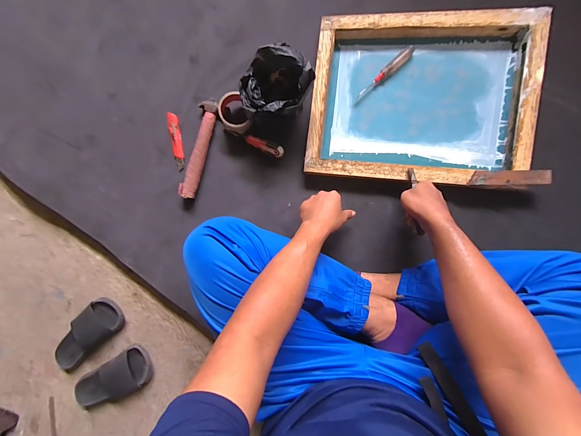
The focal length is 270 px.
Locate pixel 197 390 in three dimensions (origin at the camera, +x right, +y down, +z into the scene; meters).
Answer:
(-0.107, 0.199, 0.306)

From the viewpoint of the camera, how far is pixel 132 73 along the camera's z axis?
740mm

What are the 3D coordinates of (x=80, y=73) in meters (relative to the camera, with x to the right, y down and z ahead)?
(-0.606, -0.417, 0.767)

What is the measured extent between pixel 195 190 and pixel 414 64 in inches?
24.32

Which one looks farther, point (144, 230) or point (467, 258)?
point (144, 230)

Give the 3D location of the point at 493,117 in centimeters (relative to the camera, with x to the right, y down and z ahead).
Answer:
(45.4, -22.5, 59.5)

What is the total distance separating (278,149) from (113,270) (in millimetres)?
610

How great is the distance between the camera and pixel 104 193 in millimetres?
775

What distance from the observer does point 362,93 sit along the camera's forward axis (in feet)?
2.10

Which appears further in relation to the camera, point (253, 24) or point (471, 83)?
point (253, 24)

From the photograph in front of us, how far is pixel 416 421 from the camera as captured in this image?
36.6 centimetres

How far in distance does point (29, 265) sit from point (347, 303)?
3.272ft

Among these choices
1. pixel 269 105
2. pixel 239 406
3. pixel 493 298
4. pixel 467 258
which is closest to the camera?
pixel 239 406

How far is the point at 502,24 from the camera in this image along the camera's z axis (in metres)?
0.56

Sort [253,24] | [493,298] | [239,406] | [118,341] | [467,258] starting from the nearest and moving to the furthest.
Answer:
1. [239,406]
2. [493,298]
3. [467,258]
4. [253,24]
5. [118,341]

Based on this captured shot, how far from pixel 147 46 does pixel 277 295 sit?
0.78 metres

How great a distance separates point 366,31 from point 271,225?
518mm

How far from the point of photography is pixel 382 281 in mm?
591

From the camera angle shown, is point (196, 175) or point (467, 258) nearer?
point (467, 258)

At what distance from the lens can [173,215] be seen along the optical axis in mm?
736

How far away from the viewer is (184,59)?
0.72 m

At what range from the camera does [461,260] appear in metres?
0.40

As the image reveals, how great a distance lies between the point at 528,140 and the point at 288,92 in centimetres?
53.5
